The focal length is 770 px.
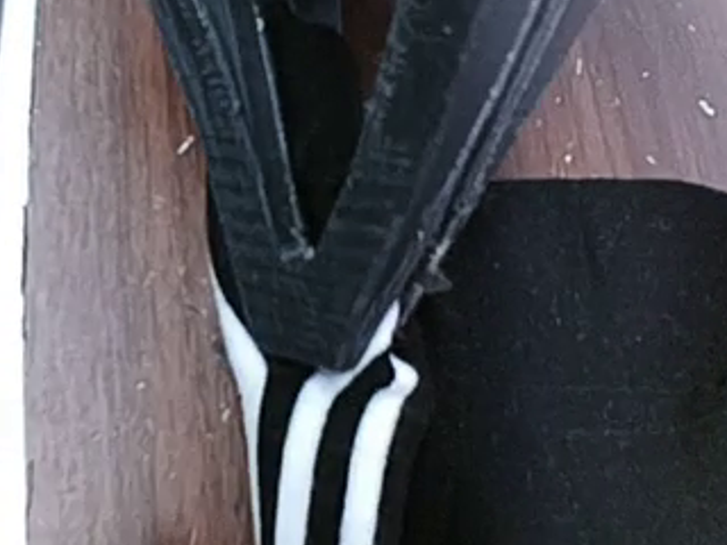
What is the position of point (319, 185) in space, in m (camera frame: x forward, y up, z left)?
(0.110, 0.013, 0.006)

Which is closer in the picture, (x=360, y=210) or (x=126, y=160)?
(x=360, y=210)

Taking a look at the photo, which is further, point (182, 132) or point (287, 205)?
point (182, 132)

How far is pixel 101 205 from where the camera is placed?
125mm

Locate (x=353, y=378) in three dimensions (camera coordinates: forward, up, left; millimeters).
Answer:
(108, -15, 1)

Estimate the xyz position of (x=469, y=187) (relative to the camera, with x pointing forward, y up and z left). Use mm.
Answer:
(103, 11, -14)

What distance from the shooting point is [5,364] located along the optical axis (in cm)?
11.3

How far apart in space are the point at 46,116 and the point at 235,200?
0.148ft

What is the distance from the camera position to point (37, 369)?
0.114 metres

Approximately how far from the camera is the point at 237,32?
102 mm

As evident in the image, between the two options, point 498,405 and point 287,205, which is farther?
point 498,405

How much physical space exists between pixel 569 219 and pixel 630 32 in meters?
0.060

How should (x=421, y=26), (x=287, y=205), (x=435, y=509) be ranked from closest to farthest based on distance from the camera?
1. (x=421, y=26)
2. (x=287, y=205)
3. (x=435, y=509)

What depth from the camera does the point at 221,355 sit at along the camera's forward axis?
0.125 metres

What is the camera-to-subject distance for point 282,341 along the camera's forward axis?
0.108 metres

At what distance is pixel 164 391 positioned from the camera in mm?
120

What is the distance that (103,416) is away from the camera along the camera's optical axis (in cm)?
11.6

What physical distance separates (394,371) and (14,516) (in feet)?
0.204

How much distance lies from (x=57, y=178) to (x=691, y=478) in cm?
13.1

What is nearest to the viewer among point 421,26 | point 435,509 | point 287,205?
point 421,26

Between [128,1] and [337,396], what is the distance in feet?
0.281

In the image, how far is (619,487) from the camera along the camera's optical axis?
136 millimetres

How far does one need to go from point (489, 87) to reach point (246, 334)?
0.171 ft
